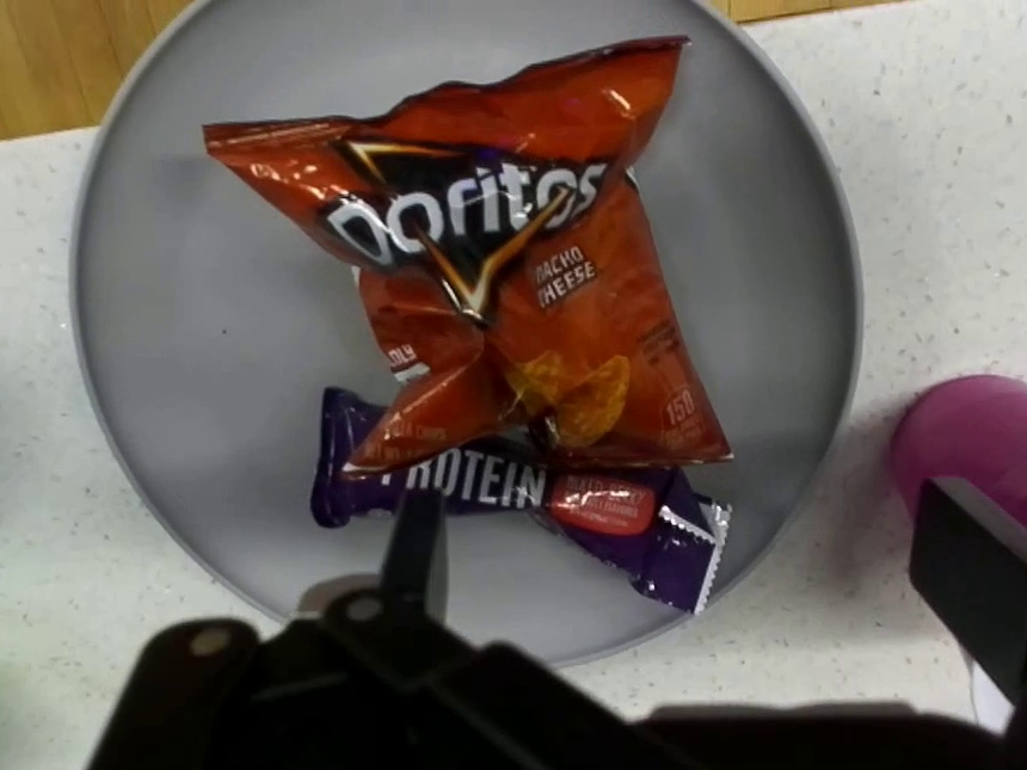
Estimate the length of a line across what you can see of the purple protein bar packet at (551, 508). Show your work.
Real size ≈ 14.4 cm
Opposite edges: (320, 455), (722, 548)
Size in pixels = √((722 - 320)² + (548 - 455)²) = 413 px
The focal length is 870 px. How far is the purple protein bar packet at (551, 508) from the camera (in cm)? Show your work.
Distance from the camera = focal length · real size / size in pixels = 870 · 14.4 / 413 = 30.3 cm
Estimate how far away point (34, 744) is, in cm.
40.1
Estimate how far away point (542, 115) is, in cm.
22.8
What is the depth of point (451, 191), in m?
0.220
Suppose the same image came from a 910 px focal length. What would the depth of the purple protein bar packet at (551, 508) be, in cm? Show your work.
Distance from the camera = focal length · real size / size in pixels = 910 · 14.4 / 413 = 31.7 cm
